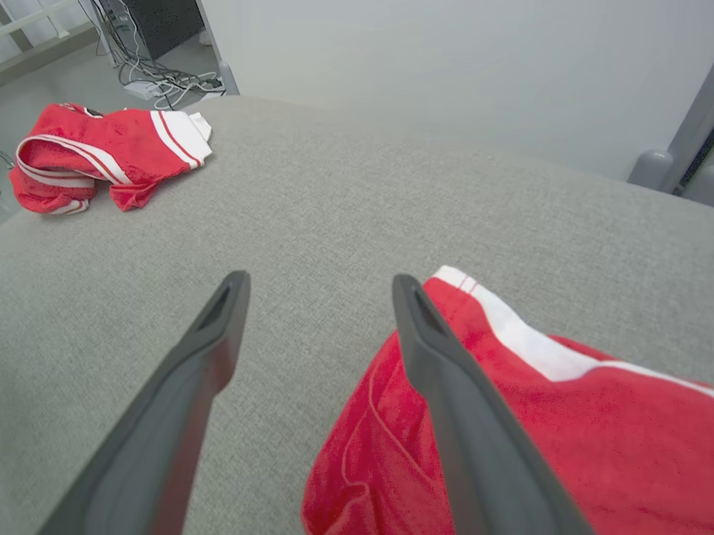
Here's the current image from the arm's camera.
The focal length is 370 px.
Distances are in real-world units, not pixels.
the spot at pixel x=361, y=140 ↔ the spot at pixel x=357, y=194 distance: 10.3 cm
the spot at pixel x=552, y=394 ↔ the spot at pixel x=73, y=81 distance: 257.4 cm
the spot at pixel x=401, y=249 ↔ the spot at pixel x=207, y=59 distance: 196.3 cm
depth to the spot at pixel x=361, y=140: 38.7 cm
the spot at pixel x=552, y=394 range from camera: 13.4 cm
